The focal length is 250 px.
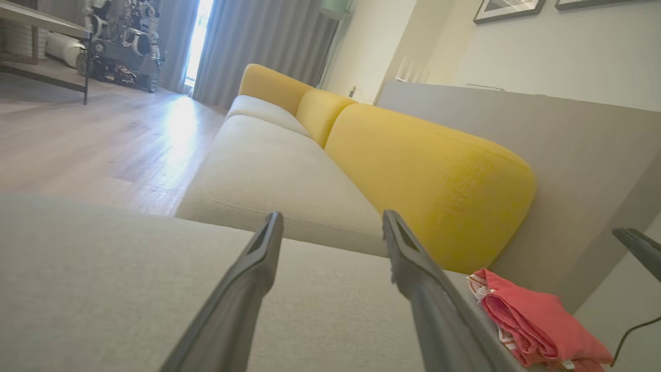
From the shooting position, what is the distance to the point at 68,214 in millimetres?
298

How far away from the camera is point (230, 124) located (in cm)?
117.5

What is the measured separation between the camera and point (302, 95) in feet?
8.70

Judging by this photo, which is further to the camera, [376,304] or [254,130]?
[254,130]

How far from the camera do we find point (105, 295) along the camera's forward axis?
0.719 feet

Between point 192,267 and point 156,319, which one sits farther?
point 192,267

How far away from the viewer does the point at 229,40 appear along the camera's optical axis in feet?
10.03

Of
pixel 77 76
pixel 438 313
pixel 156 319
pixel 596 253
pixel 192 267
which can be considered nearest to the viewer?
pixel 438 313

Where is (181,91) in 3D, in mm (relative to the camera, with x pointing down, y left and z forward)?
(-1330, 1877, 3122)

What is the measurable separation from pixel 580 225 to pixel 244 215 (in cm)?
84.8

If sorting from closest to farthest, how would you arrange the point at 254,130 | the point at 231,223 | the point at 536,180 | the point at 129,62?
the point at 231,223 → the point at 536,180 → the point at 254,130 → the point at 129,62

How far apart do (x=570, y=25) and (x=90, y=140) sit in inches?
89.59

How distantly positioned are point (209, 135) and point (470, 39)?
6.502ft

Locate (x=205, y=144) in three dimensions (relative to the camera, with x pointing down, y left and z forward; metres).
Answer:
(-0.383, 0.912, 1.830)

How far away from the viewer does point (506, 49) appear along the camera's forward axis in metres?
1.27

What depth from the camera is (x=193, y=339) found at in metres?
0.06

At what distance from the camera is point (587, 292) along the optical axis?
73.3cm

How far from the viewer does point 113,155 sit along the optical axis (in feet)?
3.87

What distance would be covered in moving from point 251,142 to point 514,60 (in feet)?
4.36

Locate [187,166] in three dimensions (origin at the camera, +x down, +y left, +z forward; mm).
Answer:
(-170, 792, 1387)

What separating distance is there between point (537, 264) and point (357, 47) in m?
2.44

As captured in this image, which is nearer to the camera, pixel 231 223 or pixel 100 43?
pixel 231 223

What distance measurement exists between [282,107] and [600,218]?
8.483 ft
